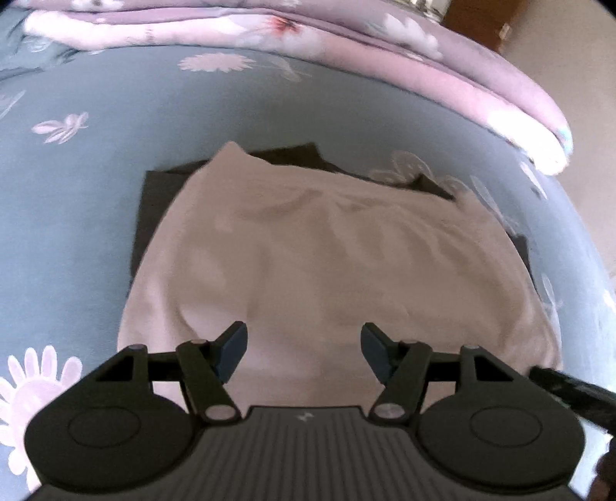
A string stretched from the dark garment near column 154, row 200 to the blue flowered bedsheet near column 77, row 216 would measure 8.9 cm.
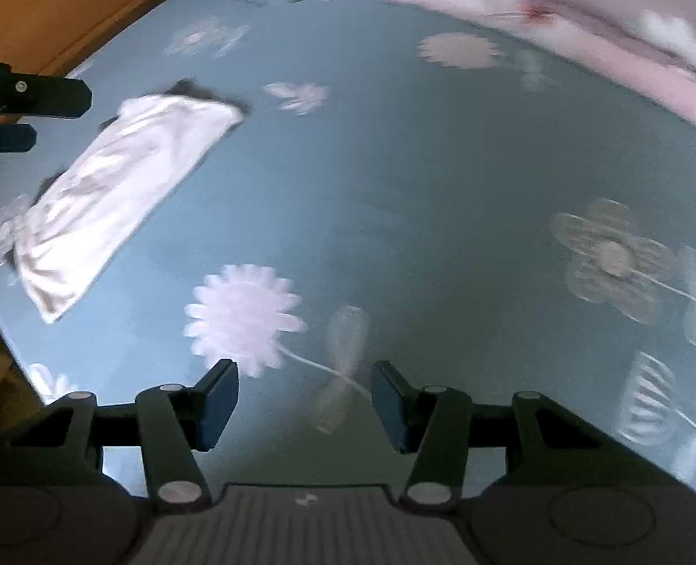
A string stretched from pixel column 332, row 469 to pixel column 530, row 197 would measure 37.7 cm.
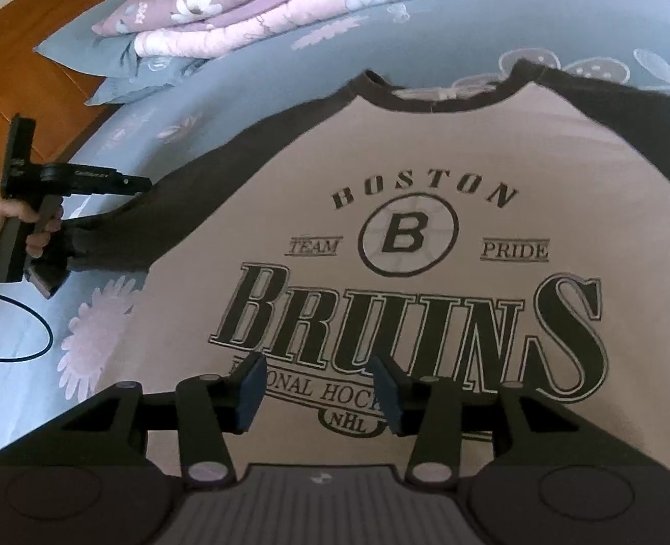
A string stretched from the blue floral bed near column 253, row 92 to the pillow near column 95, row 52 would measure 80.6 cm.
